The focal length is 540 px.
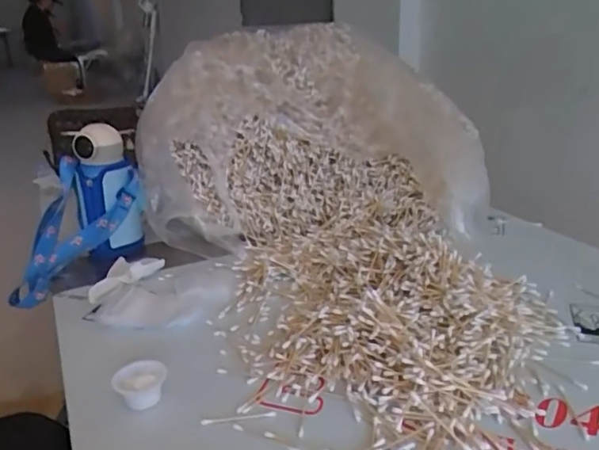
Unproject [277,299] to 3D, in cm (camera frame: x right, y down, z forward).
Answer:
(-2.9, 10.0, 73.1)

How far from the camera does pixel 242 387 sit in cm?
56.8

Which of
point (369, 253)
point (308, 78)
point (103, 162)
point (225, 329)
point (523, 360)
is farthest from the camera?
point (308, 78)

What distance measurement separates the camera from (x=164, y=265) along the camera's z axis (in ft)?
2.720

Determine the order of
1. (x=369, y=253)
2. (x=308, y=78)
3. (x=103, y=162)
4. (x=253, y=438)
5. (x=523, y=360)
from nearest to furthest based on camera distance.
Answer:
(x=253, y=438), (x=523, y=360), (x=369, y=253), (x=103, y=162), (x=308, y=78)

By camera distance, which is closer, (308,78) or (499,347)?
(499,347)

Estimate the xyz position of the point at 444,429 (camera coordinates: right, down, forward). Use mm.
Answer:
(131, 184, 489)

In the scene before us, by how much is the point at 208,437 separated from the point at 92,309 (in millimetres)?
305

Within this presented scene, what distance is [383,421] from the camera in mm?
513

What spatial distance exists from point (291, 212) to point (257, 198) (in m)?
0.066

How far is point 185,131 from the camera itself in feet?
2.979

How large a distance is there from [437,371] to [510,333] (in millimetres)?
136

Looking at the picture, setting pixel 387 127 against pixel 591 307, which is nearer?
pixel 591 307

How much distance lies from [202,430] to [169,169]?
0.474 meters

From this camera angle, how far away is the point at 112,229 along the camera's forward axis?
863 mm

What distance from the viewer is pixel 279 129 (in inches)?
35.72

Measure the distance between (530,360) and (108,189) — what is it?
646mm

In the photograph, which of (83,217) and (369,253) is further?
(83,217)

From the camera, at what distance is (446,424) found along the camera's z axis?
1.609 feet

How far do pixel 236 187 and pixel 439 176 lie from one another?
12.97 inches

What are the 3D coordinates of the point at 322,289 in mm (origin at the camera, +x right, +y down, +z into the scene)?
(32, 88, 740)

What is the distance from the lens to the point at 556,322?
25.55 inches

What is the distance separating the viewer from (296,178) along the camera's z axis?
3.025 feet
